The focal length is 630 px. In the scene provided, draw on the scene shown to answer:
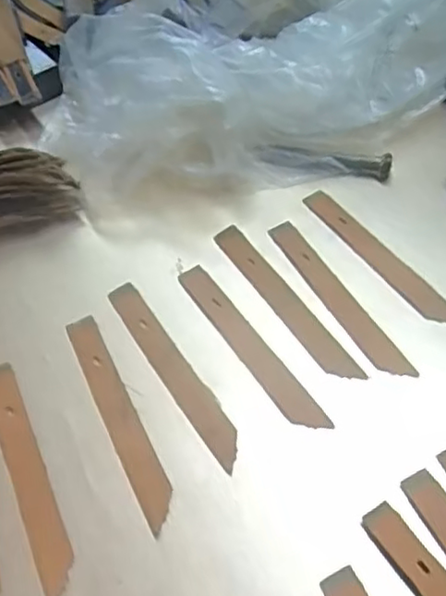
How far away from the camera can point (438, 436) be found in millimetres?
316

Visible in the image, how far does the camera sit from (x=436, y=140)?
432 millimetres

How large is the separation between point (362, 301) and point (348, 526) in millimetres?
124

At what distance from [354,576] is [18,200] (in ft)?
0.948

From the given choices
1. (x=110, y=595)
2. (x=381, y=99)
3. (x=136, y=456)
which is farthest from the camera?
(x=381, y=99)

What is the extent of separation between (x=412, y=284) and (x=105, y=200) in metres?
0.206

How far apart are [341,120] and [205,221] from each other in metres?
0.115

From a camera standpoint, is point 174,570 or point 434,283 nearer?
point 174,570

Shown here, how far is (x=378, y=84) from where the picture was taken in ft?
1.336

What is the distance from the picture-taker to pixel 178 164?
425mm

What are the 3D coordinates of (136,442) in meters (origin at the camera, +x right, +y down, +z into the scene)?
(-0.044, 0.072, 0.329)

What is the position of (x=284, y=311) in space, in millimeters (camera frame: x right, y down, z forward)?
(36, 8, 370)

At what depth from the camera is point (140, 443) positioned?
0.329 meters

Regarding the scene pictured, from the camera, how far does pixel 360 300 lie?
366 mm

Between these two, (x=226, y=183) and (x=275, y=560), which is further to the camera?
(x=226, y=183)

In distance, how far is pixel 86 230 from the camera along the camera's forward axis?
0.414 metres

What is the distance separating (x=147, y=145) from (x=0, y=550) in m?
0.258

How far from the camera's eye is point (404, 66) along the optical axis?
0.410 metres

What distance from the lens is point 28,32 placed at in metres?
0.503

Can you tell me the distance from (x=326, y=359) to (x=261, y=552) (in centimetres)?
10.2

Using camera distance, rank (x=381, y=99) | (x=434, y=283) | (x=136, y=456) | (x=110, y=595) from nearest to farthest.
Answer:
(x=110, y=595) < (x=136, y=456) < (x=434, y=283) < (x=381, y=99)

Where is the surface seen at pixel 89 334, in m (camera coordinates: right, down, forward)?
(-0.077, 0.020, 0.365)

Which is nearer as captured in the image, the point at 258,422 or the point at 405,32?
the point at 258,422
